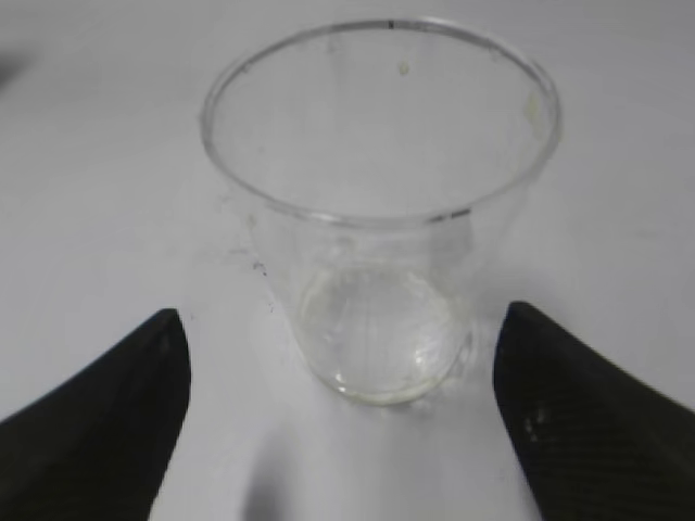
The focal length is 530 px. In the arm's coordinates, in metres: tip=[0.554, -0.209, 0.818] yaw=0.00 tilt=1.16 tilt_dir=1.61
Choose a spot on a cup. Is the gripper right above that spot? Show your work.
Cup: pixel (380, 207)
Where the gripper would land: (344, 352)
Offset right in the picture: about 0.013 m
Offset up in the picture: about 0.089 m
Picture right, in the arm's axes = (cos(yaw), sin(yaw)) = (cos(0.00), sin(0.00)) = (1.000, 0.000)
Picture up, in the arm's axes = (-sin(yaw), cos(yaw)) = (0.000, 1.000)
Move = offset right * picture right + offset up * picture up = 0.013 * (1.000, 0.000) + 0.089 * (0.000, 1.000) = (0.013, 0.089) m
New position = tip + move = (0.554, -0.209) + (0.013, 0.089) = (0.567, -0.120) m
Length of the move = sqrt(0.013^2 + 0.089^2) = 0.090 m
Lined up (within 0.02 m)? 0.090 >= 0.02, so no
